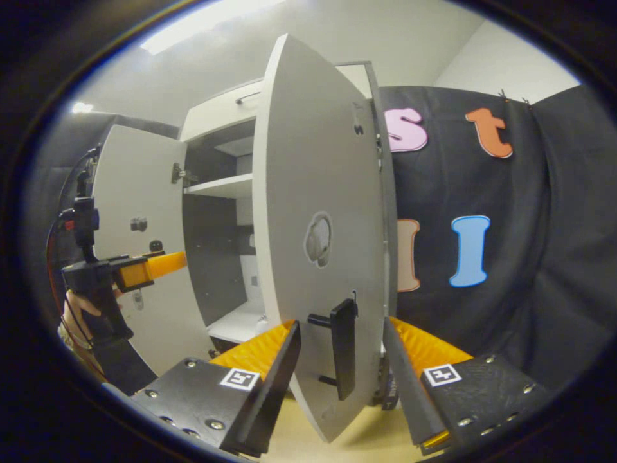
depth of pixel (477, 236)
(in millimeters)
534
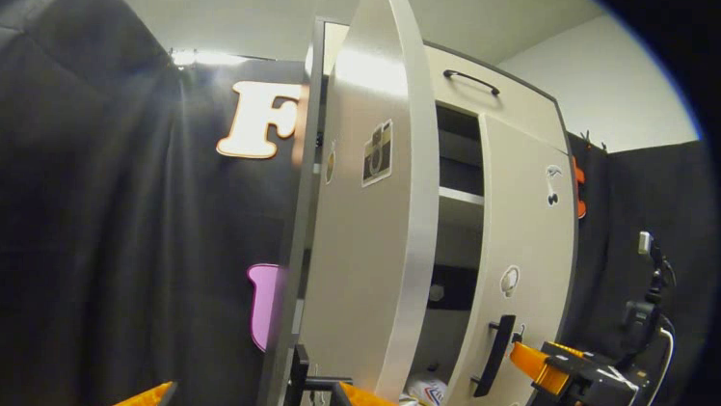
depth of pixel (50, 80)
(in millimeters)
276
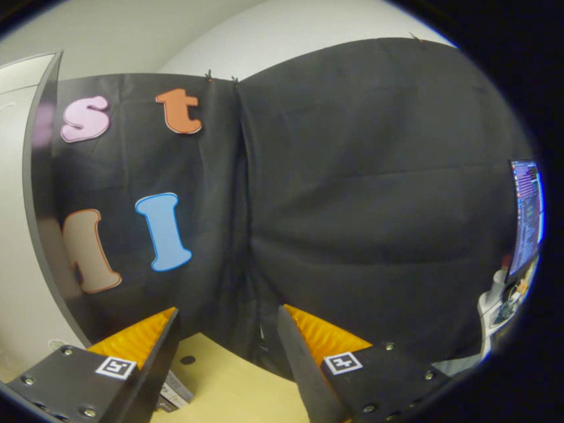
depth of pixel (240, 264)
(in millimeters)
886
